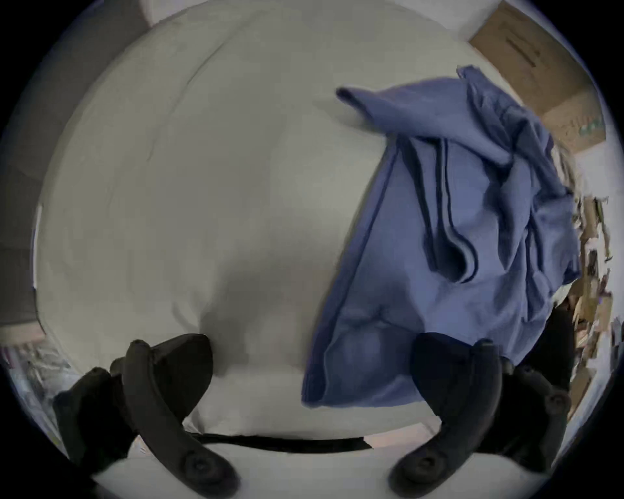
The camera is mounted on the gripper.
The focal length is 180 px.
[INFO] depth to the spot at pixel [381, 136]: 10.1 centimetres
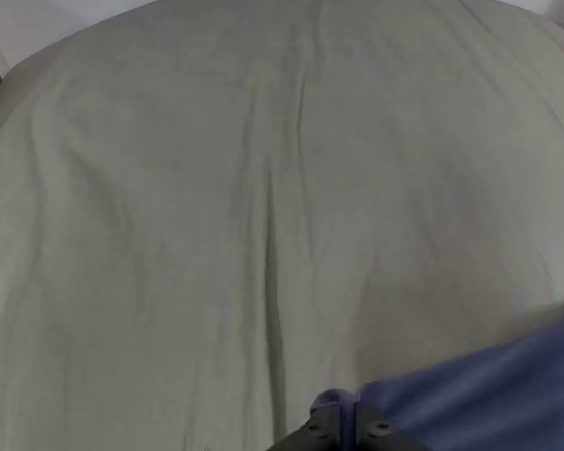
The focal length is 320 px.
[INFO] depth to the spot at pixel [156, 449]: 12.1 centimetres
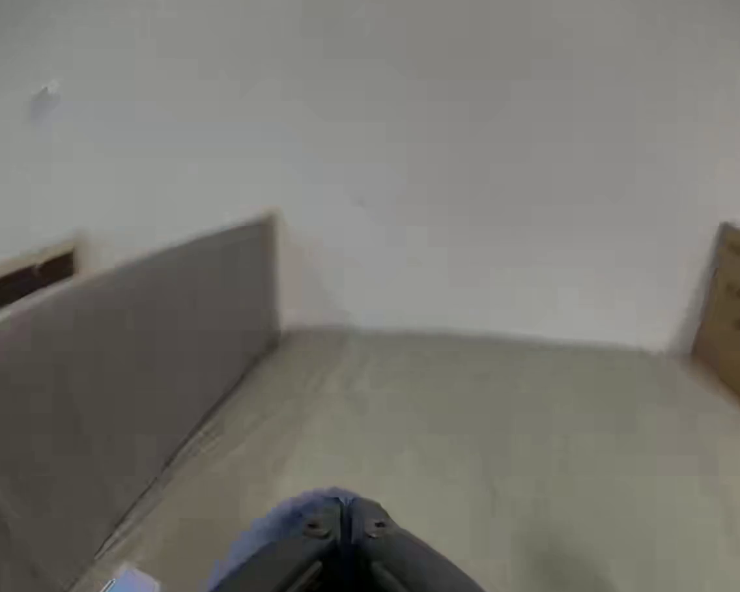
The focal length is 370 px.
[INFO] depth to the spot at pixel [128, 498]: 43.2 centimetres
